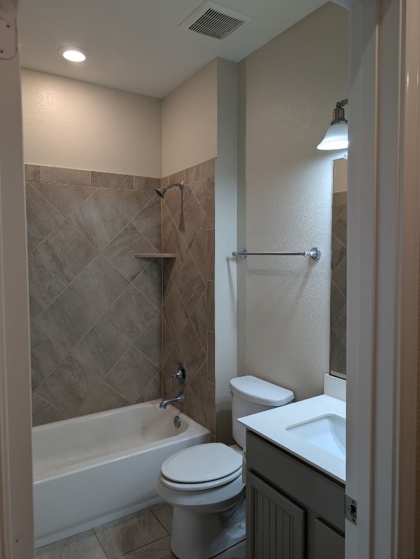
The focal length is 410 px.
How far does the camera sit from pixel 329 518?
1.31m

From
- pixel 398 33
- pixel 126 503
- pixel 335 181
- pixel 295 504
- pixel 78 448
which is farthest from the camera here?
pixel 78 448

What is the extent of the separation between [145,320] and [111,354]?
364 millimetres

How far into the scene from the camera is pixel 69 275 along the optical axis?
9.39ft

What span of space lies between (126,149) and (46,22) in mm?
1015

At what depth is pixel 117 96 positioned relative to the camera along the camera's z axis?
3.00 m

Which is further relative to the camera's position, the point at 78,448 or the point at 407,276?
the point at 78,448

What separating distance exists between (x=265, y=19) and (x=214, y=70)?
1.69 ft

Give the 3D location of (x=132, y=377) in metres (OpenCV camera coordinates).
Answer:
(-0.60, 0.76, 3.14)

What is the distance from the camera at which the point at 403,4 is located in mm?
840

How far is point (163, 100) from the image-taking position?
3.18m

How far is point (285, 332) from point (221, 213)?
2.84 ft

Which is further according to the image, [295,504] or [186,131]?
[186,131]

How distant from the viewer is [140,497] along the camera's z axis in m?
2.45

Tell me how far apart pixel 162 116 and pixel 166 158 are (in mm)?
346

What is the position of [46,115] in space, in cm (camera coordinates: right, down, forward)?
(-110, -111, 274)

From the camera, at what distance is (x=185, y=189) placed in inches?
114

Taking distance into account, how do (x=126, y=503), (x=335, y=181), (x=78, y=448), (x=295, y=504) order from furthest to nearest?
(x=78, y=448)
(x=126, y=503)
(x=335, y=181)
(x=295, y=504)

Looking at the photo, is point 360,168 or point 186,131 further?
point 186,131

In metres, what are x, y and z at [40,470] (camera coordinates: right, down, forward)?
(-1.12, 1.26, 2.68)

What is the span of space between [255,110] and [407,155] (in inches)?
71.6

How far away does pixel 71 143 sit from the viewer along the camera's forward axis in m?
2.84

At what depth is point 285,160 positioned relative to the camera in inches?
89.3
